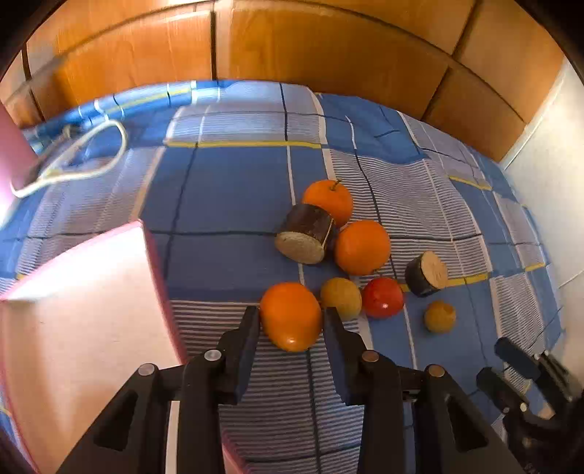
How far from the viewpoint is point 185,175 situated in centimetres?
18.0

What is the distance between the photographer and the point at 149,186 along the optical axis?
0.167 meters

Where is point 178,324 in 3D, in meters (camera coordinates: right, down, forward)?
(-0.070, 0.045, 0.124)

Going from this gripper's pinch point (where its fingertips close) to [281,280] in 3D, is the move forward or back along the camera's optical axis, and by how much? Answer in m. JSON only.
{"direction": "forward", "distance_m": 0.021}

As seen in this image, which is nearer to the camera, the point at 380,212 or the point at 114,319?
the point at 114,319

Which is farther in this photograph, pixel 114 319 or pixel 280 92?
pixel 280 92

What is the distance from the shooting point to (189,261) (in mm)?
146

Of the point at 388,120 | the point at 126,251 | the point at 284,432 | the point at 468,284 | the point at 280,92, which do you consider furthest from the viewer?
the point at 388,120

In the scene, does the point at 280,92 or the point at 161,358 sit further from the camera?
the point at 280,92

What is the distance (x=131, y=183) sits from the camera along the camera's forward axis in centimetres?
16.5

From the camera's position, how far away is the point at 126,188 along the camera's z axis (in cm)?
16.2

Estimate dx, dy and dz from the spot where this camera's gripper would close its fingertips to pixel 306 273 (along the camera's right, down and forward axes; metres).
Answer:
(0.012, -0.021, 0.027)

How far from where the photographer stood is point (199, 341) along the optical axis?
122 mm

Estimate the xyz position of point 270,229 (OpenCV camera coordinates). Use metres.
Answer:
(-0.015, -0.018, 0.168)

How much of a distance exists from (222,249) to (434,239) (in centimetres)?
19.9

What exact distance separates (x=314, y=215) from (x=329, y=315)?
64mm

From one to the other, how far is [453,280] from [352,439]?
0.167m

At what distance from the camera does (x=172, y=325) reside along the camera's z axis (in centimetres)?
10.7

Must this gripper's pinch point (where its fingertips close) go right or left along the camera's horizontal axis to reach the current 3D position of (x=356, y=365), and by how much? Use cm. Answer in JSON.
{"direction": "right", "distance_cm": 2.5}

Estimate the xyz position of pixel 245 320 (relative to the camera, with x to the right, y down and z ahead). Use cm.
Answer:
(-2.2, 3.2, 10.4)

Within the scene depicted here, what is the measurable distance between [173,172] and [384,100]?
364 mm

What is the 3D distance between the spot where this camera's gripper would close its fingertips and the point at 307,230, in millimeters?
51

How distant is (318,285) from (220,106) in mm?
244

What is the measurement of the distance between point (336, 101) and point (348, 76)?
6.7cm

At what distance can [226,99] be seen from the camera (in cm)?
24.1

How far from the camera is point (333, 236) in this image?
0.482 feet

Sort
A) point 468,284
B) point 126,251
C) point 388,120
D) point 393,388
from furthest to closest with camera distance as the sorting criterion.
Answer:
point 388,120, point 468,284, point 126,251, point 393,388
